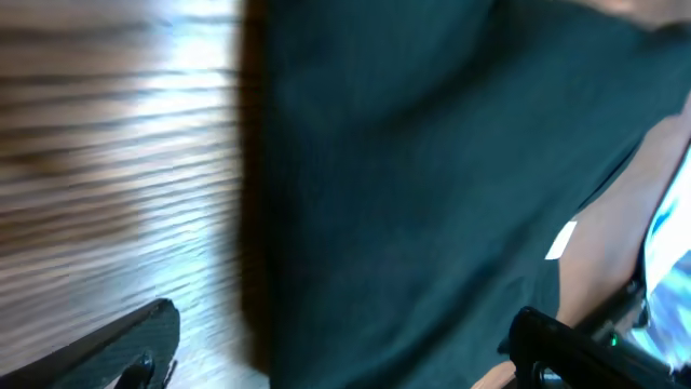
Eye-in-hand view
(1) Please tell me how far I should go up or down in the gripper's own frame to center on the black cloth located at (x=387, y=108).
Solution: 1.8 in up
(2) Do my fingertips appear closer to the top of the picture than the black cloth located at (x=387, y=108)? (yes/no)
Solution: no
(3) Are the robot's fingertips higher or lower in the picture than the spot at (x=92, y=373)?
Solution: higher
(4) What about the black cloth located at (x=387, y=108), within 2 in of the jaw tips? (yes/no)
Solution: no
